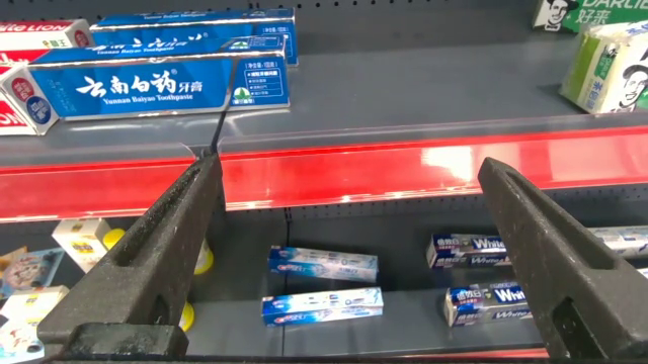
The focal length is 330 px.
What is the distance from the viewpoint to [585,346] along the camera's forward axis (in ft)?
0.248

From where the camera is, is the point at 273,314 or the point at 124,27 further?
the point at 273,314

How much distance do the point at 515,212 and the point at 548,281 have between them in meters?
0.024

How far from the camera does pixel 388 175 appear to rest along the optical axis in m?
0.234

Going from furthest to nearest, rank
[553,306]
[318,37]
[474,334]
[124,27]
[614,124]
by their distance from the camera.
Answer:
[474,334] > [318,37] > [124,27] > [614,124] > [553,306]

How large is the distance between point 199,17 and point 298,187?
191 millimetres

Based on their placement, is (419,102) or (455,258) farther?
(455,258)

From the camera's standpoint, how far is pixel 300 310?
547 mm

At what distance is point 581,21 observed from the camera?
1.134 ft

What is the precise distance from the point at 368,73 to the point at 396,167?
117mm

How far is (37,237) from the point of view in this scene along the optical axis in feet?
2.364

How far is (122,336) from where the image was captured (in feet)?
0.207

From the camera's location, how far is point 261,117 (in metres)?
0.252

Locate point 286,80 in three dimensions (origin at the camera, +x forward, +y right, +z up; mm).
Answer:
(248, -28, 79)

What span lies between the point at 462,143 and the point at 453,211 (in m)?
0.515

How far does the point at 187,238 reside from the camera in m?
0.099

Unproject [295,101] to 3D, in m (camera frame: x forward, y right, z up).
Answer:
(0.270, -0.023, 0.069)

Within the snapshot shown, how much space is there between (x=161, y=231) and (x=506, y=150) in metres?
0.224

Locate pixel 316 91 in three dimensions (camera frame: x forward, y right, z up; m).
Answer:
(0.281, -0.006, 0.080)

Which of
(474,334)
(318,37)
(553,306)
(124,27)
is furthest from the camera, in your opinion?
(474,334)

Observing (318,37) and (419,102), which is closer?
(419,102)

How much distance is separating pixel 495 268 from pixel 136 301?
0.669 meters

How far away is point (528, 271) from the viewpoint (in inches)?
3.90
